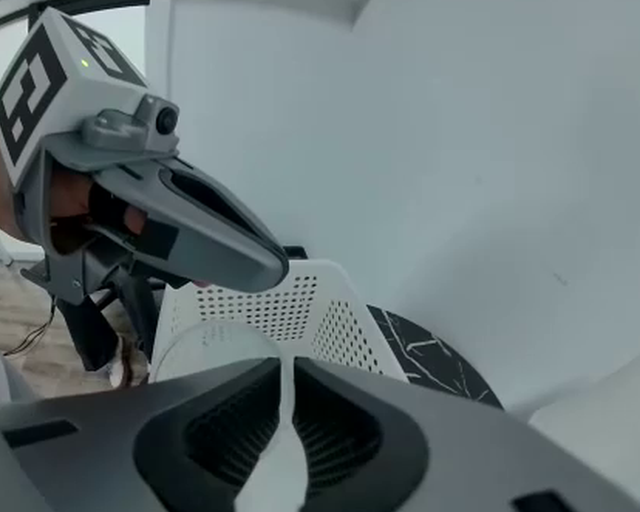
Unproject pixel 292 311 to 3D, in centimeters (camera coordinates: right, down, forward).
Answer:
(-4.6, 9.8, 40.2)

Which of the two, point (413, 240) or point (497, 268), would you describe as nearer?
point (497, 268)

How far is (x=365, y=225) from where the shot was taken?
0.835 metres

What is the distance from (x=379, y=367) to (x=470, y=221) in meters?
0.461

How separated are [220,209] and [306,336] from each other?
36.4cm

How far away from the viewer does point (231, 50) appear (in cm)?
85.0

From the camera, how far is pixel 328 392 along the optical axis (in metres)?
0.083

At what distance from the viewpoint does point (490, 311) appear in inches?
19.18

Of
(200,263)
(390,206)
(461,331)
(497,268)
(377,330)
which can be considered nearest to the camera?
(200,263)

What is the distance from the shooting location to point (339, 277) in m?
0.362

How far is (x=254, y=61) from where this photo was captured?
914mm

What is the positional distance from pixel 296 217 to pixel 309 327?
0.639 meters

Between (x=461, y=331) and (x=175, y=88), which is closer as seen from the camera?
(x=461, y=331)

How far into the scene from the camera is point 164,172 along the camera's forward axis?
0.116 metres

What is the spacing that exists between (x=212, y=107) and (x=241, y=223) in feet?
4.060

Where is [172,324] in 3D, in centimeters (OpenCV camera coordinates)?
(-18.5, 8.9, 25.7)

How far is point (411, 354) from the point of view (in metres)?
0.513

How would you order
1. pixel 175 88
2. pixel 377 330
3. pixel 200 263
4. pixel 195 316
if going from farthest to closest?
pixel 175 88, pixel 195 316, pixel 377 330, pixel 200 263

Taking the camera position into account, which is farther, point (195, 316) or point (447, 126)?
point (447, 126)

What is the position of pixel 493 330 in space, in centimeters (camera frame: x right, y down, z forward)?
(40.6, 17.3, 47.5)

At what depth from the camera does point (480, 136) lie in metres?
0.486

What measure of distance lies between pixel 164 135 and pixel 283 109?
1.150m

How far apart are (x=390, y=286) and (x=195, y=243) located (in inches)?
28.11
